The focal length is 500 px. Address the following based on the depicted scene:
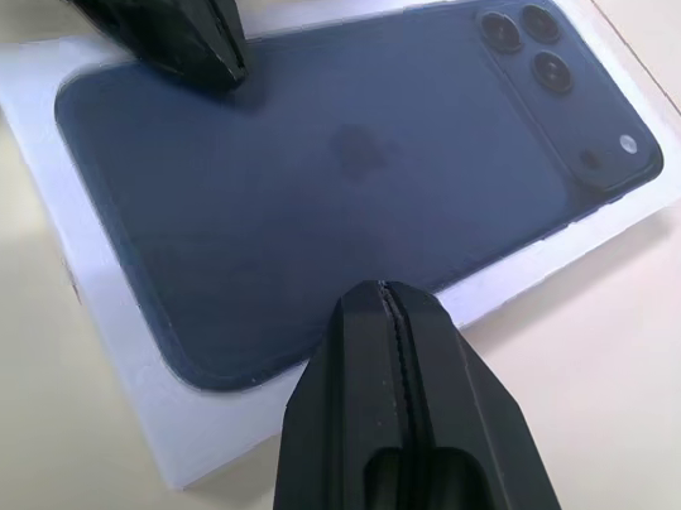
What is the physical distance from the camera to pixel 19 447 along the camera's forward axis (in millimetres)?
99

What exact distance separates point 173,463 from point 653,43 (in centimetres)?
26.4

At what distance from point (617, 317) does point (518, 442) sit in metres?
0.117

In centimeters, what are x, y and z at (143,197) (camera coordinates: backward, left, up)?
(-9.5, 3.8, 1.1)

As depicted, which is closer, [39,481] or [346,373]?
[346,373]

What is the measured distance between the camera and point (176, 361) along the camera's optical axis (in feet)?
0.279

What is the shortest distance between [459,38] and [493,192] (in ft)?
0.163

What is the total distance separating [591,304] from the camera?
158mm

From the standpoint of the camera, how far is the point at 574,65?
0.153 meters

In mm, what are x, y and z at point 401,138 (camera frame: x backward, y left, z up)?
(-120, -15, 28)

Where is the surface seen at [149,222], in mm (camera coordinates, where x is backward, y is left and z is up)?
(-94, 36, 6)

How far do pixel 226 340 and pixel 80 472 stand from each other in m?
0.046

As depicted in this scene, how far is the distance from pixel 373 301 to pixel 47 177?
65 mm

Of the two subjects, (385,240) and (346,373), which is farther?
(385,240)

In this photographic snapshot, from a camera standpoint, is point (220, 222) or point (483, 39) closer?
point (220, 222)

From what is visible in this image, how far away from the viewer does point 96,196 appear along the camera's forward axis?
0.093m

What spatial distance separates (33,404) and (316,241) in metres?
0.069

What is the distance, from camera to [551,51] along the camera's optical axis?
0.501 ft

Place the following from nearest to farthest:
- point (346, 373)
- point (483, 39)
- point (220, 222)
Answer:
point (346, 373) → point (220, 222) → point (483, 39)

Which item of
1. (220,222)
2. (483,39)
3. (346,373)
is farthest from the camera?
(483,39)

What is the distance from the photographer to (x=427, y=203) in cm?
11.6

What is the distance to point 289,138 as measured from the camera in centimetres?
11.0

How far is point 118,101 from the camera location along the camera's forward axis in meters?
0.101
